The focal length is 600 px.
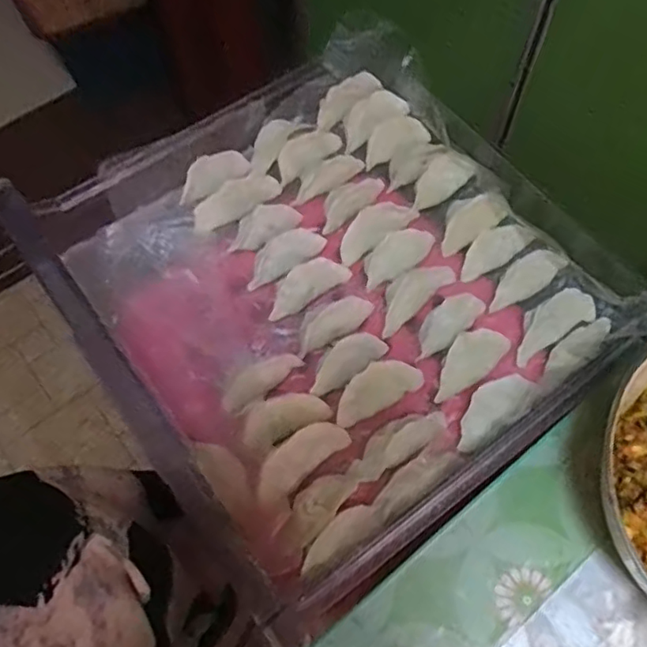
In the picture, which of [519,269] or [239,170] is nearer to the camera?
[519,269]

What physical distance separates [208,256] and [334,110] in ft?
0.621

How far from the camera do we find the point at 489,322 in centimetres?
49.5

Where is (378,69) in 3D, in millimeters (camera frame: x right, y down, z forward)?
(52, -241, 579)

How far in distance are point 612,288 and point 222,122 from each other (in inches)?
14.20

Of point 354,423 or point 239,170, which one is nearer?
point 354,423

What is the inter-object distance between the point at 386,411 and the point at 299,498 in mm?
94

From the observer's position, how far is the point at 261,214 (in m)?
0.517

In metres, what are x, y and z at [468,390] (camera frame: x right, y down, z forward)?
(0.112, 0.052, 0.459)

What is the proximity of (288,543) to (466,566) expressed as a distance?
0.120m

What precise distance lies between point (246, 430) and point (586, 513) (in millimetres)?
242

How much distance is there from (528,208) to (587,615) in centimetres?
31.8

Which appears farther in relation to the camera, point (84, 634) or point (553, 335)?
point (553, 335)

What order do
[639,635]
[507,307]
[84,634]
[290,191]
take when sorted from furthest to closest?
[290,191], [507,307], [639,635], [84,634]

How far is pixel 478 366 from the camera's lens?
0.460m

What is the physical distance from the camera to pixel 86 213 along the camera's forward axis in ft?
1.697

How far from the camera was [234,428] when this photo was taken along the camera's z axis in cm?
43.2

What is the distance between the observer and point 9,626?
269 millimetres

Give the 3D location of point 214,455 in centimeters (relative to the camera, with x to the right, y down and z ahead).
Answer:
(-7.6, 9.3, 42.3)

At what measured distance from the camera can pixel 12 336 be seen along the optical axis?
3.389 feet

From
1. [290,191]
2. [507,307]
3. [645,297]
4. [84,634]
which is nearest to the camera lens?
[84,634]

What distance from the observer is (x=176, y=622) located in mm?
422

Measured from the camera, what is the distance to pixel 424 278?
0.493 metres
